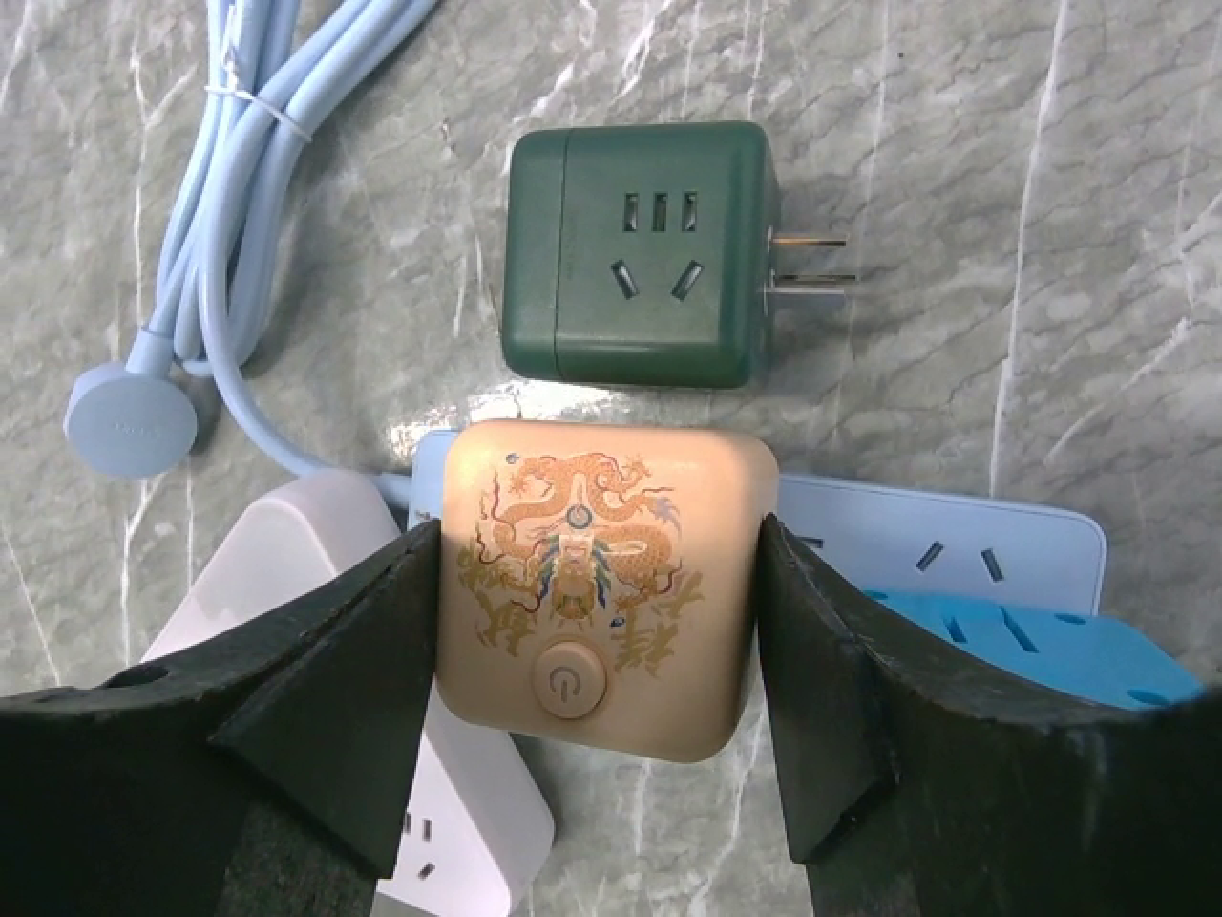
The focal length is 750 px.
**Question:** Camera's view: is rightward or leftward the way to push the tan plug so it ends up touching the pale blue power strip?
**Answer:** rightward

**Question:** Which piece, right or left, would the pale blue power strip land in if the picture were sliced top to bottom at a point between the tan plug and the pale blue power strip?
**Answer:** right

